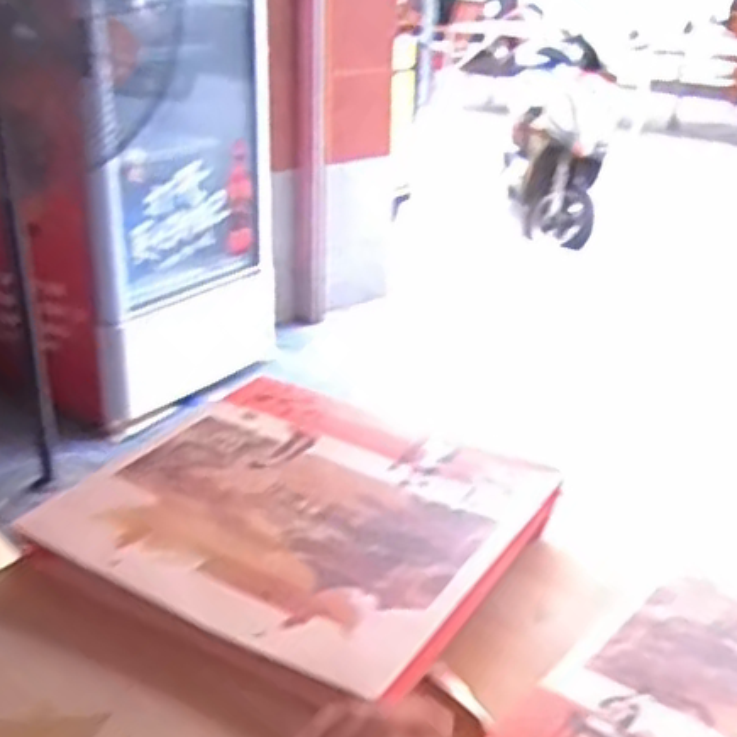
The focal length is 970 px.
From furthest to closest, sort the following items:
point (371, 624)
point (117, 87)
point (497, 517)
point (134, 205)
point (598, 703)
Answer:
point (134, 205) > point (117, 87) > point (497, 517) > point (371, 624) > point (598, 703)

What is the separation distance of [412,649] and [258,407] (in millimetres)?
414

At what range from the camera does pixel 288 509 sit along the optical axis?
3.027 ft

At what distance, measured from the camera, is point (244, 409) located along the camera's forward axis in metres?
1.078

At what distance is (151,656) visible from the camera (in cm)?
75.9

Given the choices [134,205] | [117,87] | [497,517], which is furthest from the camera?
[134,205]

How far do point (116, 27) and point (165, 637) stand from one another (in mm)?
1848

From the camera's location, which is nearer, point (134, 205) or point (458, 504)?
point (458, 504)

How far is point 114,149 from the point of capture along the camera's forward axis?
8.009ft

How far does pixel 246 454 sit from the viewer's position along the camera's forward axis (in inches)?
39.38

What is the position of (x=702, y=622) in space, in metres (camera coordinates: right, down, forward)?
(0.247, 0.188, 0.717)

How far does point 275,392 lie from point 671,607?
53.0 centimetres

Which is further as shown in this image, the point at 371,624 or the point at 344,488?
the point at 344,488

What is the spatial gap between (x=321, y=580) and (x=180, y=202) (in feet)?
6.950

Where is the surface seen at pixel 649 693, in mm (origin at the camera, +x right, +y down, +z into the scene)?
(189, 218, 652)

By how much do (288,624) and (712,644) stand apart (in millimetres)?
322

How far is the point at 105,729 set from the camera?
2.335ft

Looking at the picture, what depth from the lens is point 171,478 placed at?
94.7cm

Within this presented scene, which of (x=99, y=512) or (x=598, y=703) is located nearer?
(x=598, y=703)

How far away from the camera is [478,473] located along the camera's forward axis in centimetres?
96.1

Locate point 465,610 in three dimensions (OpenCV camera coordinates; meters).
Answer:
(0.079, 0.199, 0.802)

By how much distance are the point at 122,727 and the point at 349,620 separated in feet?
0.605

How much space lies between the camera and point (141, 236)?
106.74 inches
